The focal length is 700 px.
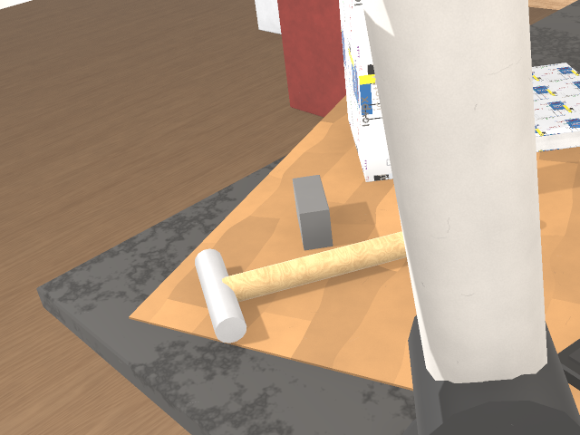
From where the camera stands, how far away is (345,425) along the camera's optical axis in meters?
0.508

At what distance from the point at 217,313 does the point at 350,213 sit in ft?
0.716

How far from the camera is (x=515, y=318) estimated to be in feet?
1.082

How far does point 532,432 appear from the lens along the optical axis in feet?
1.135

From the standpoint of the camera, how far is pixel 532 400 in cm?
33.6

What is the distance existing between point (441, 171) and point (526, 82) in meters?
0.049

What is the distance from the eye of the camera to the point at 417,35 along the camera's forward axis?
0.262m

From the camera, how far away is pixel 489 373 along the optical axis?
1.133ft

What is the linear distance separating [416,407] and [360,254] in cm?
26.7

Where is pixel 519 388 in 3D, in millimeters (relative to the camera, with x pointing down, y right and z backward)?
(83, 112, -342)

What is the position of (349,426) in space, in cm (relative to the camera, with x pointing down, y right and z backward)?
(15.1, 4.3, -50.6)

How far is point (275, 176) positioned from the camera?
840mm

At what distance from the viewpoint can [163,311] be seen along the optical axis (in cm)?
64.3

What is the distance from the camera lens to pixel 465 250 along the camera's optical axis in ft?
1.010

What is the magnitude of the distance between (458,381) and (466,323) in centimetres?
4.1

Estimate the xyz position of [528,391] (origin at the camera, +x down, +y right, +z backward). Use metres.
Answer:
(0.085, 0.116, -0.340)
